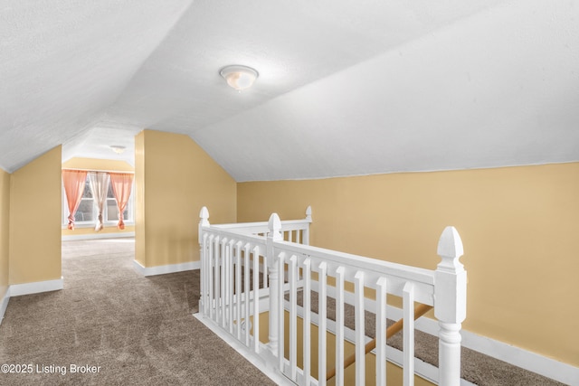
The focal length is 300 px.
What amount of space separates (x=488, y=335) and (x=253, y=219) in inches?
134

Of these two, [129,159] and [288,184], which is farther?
[129,159]

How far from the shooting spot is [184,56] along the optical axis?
215cm

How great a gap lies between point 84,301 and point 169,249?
4.49 feet

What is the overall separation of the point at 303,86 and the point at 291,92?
0.59ft

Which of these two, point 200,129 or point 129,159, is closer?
point 200,129

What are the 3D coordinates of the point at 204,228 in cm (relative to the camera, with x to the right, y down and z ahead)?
(-81, 34, 285)

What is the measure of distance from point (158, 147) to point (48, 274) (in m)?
2.13

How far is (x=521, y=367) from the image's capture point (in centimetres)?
217

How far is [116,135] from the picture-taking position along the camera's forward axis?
185 inches

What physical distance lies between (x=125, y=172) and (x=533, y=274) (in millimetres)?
8895

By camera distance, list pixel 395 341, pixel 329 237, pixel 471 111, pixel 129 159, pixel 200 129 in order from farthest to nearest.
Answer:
pixel 129 159 > pixel 200 129 > pixel 329 237 > pixel 395 341 > pixel 471 111

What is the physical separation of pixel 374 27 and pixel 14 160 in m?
3.35

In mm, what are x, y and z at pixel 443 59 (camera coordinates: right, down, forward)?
(951, -825, 1836)

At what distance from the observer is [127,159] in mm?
7750

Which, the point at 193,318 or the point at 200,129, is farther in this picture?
the point at 200,129

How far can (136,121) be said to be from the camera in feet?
12.8

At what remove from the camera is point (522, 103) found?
1.81 metres

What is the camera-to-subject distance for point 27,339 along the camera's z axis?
2.46 metres

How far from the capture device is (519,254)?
2189mm

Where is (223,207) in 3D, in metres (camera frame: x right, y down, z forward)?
(-1.16, 0.25, 5.18)

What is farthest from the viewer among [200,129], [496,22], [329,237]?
[200,129]

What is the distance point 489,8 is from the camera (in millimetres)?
1502
